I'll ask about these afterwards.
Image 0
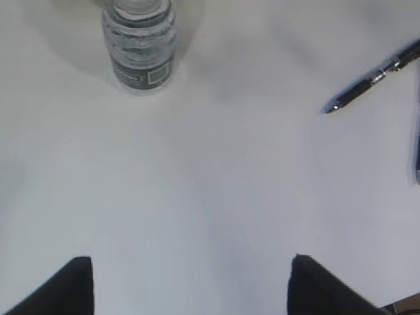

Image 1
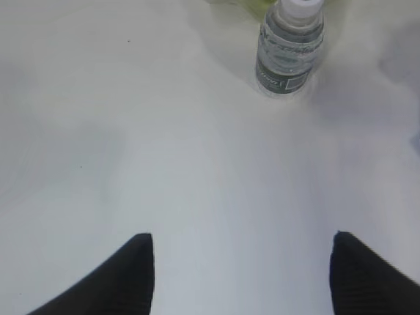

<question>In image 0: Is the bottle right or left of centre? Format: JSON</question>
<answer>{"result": "left"}</answer>
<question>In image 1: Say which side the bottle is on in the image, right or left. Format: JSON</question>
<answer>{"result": "right"}</answer>
